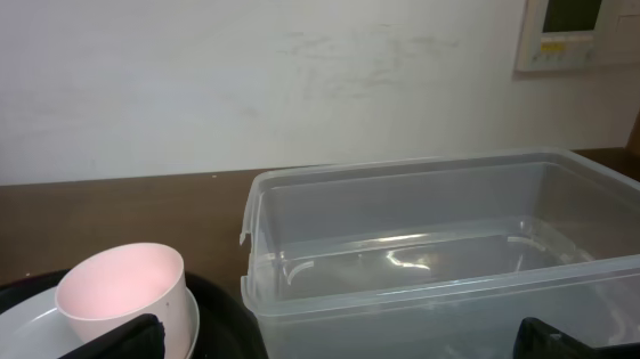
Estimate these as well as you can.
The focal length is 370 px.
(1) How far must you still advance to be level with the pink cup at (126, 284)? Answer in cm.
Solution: 14.9 cm.
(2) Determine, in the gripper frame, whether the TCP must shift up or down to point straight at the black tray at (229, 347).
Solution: Down.
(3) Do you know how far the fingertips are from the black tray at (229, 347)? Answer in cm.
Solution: 23.5 cm.
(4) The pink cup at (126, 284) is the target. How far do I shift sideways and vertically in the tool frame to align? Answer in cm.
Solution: Left 15.7 cm; down 10.0 cm.
